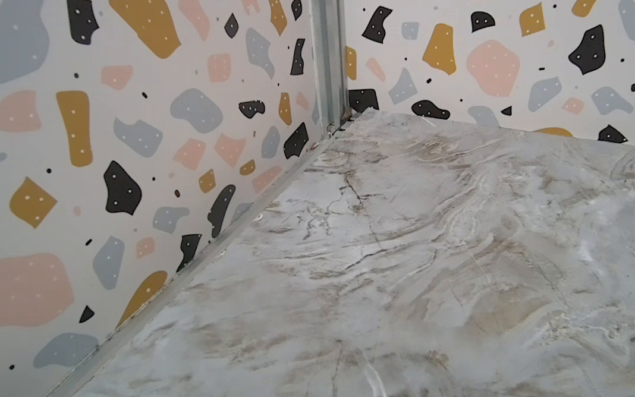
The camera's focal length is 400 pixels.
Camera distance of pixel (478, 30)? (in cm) 45.3
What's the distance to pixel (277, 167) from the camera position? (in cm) 50.8
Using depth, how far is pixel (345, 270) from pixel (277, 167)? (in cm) 23.5
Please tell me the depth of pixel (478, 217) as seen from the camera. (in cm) 33.7
